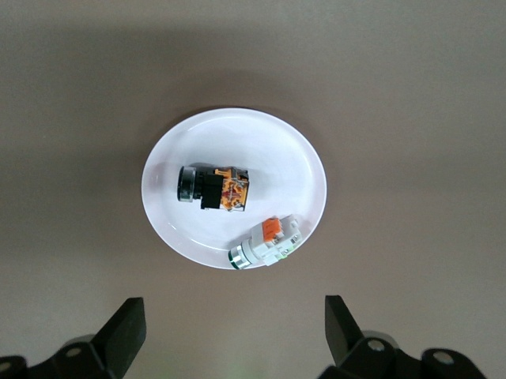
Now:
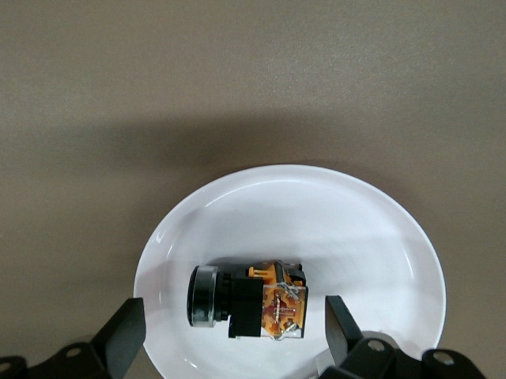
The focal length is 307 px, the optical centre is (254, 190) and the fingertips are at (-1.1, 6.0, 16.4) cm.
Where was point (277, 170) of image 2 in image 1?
[237, 111]
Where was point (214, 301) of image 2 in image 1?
[193, 187]
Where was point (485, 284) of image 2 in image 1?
[352, 191]
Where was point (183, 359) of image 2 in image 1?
[168, 224]
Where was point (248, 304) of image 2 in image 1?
[214, 189]
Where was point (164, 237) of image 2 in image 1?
[161, 147]
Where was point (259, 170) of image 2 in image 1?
[226, 109]
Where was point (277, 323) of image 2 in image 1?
[230, 202]
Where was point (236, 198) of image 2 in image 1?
[210, 125]
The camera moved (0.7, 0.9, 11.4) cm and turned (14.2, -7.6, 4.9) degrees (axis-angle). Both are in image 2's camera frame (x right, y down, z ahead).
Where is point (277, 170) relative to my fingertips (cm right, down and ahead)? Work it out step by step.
Same point in image 1: (237, 111)
Lens distortion: small, but there's too little parallax to triangulate reliably
Depth by eye: about 16.5 cm
Right of the camera = (x - centre x) * depth / focal length = (277 - 254) * 16.5 / 307 = 1.2 cm
Down from the camera = (y - centre y) * depth / focal length = (170 - 190) * 16.5 / 307 = -1.1 cm
Offset = (right, down, depth) - fingertips = (1.2, -1.1, 16.5) - (-1.1, 6.0, 16.4) = (2.3, -7.1, 0.1) cm
Between the fingers? no
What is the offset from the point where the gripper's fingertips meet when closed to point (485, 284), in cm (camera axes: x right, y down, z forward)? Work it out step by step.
Same point in image 1: (352, 191)
Lens distortion: small
Corrected for the turn = (352, 191) rotated by (-14.2, 7.6, -4.9) degrees = (406, 260)
Shift in x = 406 - 485 = -79 px
Pixels from centre = 406 - 254 = 152 px
Depth = (focal length * move right - pixels from centre * move ahead) / shift = (307 * 0.7 - 152 * 11.4) / (-79) = (214.9 - 1732.8) / (-79) = -1517.9 / (-79) = 19.2 cm
Right of the camera: about 14.6 cm
Down from the camera: about 6.0 cm
Offset = (right, down, depth) - fingertips = (14.6, 6.0, 19.2) - (-1.1, 6.0, 16.4) = (15.7, 0.0, 2.8) cm
Between the fingers? no
